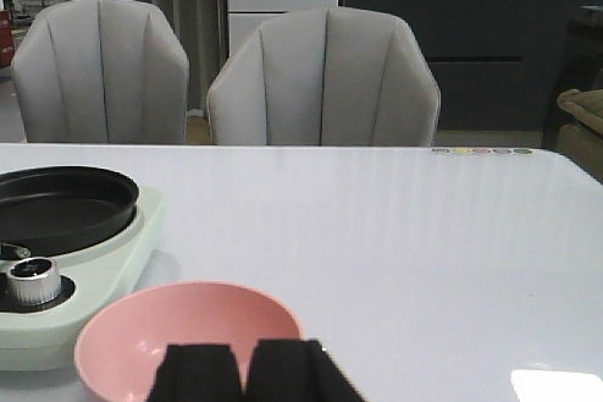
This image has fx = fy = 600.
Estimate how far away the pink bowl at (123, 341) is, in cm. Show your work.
Physical size ≈ 12.9 cm
Edges: (85, 382), (274, 300)
Apparent size = √((274 − 85)² + (382 − 300)²) = 206 px
Depth = focal length × physical size / apparent size = 600 × 12.9 / 206 = 37.6 cm
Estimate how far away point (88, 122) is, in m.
1.790
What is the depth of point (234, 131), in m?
1.291
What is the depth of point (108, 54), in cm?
176.0
